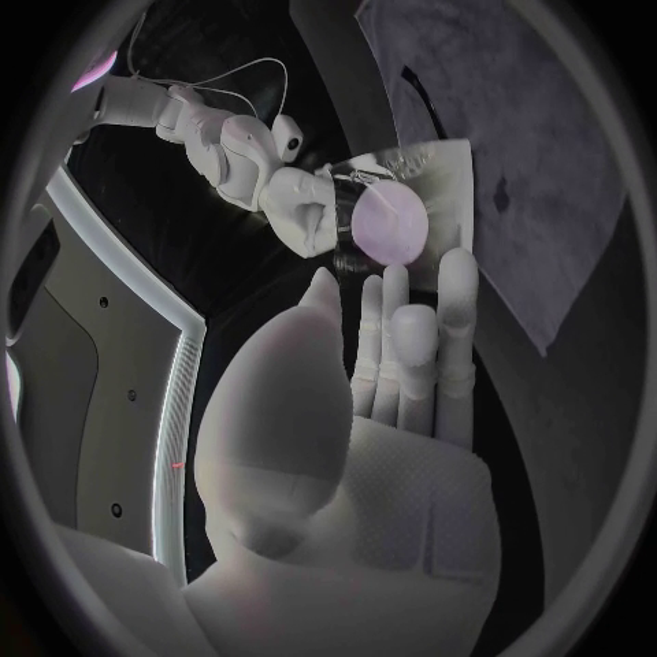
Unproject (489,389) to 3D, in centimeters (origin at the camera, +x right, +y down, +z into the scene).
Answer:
(26.9, 8.4, 23.7)

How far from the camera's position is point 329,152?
36.95 inches

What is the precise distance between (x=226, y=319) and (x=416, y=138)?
1.538m

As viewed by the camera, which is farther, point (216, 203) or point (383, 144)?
point (216, 203)

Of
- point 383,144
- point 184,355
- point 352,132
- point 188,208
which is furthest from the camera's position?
point 184,355

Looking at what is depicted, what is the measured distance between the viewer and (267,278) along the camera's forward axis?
1.288 meters

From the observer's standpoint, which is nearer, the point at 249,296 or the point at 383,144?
the point at 383,144

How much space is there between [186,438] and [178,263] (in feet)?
3.622

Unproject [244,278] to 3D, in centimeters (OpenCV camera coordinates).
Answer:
(-69.1, -31.5, 136.5)

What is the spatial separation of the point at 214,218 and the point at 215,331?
0.750 metres

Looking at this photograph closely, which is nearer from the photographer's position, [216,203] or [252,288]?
[216,203]

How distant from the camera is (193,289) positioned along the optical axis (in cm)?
133.1

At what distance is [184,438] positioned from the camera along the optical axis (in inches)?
41.10

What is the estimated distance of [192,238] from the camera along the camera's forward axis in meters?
1.071

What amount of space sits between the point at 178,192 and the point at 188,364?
106.8 centimetres

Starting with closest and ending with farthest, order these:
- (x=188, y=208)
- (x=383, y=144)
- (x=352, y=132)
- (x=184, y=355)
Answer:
(x=383, y=144), (x=352, y=132), (x=188, y=208), (x=184, y=355)

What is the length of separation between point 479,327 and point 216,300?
5.718ft

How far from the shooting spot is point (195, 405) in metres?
1.167

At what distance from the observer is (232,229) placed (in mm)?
1112

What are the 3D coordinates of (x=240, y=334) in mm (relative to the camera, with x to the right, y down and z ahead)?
(-631, 39, 1199)

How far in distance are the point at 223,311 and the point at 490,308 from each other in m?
1.701

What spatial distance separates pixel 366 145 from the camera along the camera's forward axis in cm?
40.8

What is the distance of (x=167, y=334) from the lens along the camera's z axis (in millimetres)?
1168
